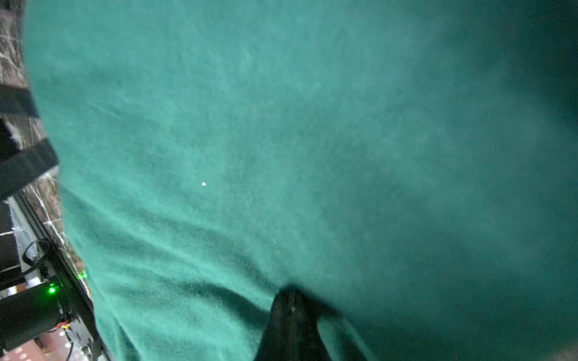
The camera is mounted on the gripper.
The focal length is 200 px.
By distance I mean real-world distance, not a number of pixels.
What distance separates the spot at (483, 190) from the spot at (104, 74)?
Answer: About 0.12 m.
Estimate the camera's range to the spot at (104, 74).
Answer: About 0.07 m.
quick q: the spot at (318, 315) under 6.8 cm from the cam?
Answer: No.
